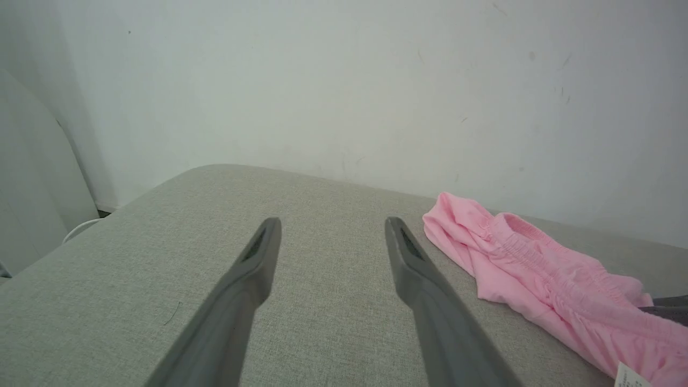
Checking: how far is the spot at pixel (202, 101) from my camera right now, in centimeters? 63.5
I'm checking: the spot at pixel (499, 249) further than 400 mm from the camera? no
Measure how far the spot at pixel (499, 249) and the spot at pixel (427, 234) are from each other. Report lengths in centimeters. 8.8
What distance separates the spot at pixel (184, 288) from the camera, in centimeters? 24.3
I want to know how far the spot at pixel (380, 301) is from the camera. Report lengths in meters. 0.244
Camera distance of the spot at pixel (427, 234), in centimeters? 33.9
